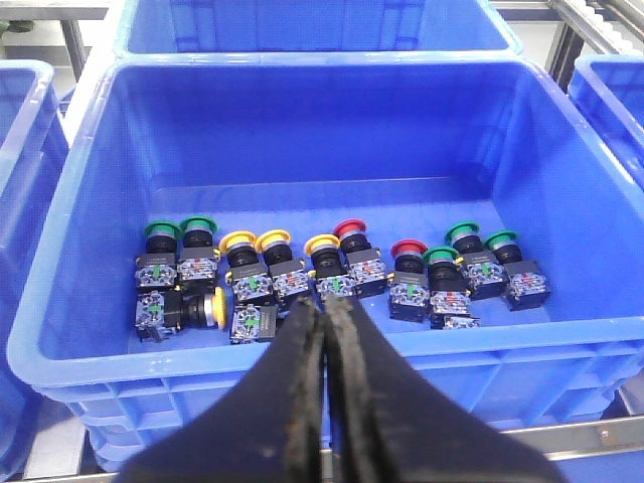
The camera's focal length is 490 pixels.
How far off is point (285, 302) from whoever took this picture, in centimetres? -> 45.1 centimetres
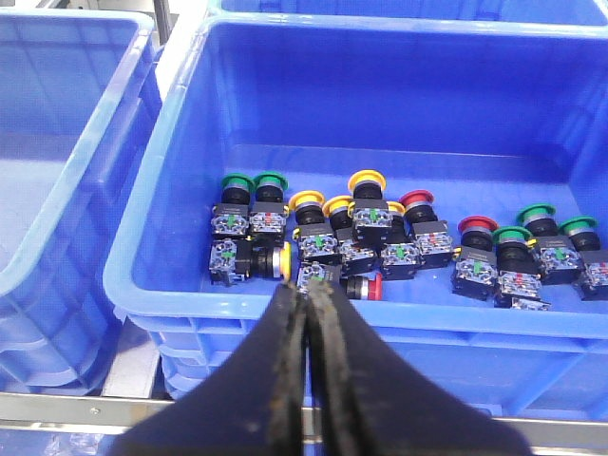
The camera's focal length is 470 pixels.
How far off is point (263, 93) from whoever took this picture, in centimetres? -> 50.9 centimetres
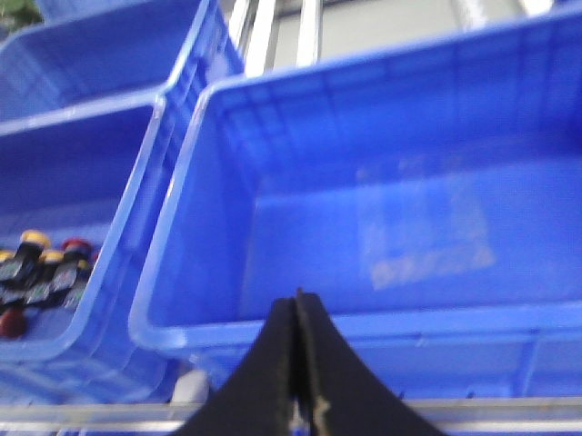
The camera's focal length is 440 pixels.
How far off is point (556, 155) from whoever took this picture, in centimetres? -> 50.0 centimetres
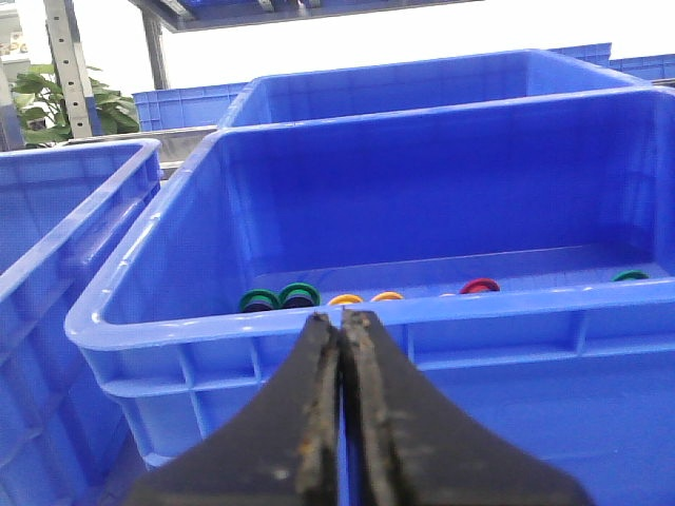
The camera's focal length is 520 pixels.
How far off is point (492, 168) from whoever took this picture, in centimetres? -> 50.2 centimetres
